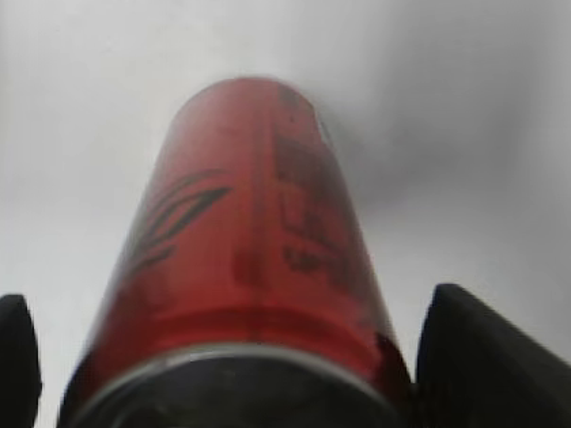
Prompt: Depth check: is the point at (525, 314) in front of the point at (166, 71) from the camera's point of view? (yes/no)
Response: No

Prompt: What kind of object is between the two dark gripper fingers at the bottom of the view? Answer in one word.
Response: Can

Prompt: Work out how far the cola near (241, 245) is from the camera's viewpoint. Tell me briefly.
Response: Roughly 4.2 inches.

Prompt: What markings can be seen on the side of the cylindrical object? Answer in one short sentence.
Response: It has dark curved lines and blocky dark shapes printed on it.

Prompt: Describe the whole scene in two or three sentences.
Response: A red can with dark markings lies on a pale grey-white surface, with its rimmed end toward the camera. Dark gripper fingers show at the lower left and lower right corners. The picture is rather blurry, and the surface is shaded toward the upper right.

Prompt: Tell me which of the point at (347, 321) and the point at (515, 284) sits nearer to the lens. Tell me briefly.
Response: The point at (347, 321) is closer.

Prompt: Along the viewing direction, how far away is the point at (552, 86)? Tell me briefly.
Response: I'd say 8.0 inches.

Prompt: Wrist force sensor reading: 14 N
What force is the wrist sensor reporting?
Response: 14 N

